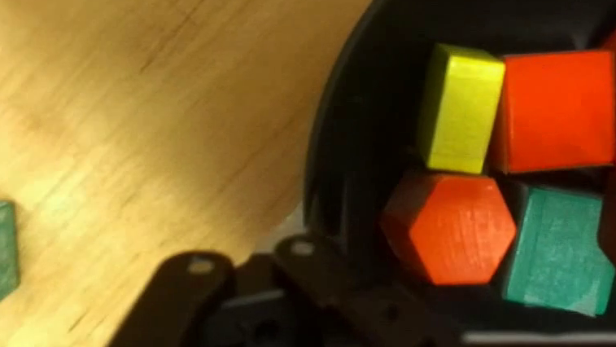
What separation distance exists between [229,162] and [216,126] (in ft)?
0.044

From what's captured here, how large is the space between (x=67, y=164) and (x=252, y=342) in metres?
0.128

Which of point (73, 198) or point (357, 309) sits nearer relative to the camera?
point (357, 309)

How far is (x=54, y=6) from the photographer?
0.679 ft

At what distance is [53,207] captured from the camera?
221 mm

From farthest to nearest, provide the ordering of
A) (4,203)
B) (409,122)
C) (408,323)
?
(4,203), (409,122), (408,323)

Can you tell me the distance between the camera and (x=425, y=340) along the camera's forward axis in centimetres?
8.6

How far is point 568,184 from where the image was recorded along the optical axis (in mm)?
189

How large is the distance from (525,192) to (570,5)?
62 millimetres

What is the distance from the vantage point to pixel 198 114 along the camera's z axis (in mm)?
214

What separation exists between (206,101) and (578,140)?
0.125 meters

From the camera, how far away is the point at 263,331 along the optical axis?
117 millimetres

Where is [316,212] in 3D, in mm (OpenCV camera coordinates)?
(2, 9, 140)

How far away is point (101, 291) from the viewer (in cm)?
22.7

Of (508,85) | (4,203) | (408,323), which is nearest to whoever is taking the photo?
(408,323)

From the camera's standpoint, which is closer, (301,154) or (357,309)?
(357,309)

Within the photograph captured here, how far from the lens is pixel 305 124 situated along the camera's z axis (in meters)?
0.215

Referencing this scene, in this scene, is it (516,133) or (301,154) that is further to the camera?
(301,154)

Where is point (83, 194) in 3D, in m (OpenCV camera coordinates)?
(-0.078, 0.007, 0.220)

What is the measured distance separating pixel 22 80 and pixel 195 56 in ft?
0.188

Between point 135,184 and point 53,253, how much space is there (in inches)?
1.50

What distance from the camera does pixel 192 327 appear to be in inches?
3.87

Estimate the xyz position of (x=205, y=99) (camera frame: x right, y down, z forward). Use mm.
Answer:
(-35, -26, 213)
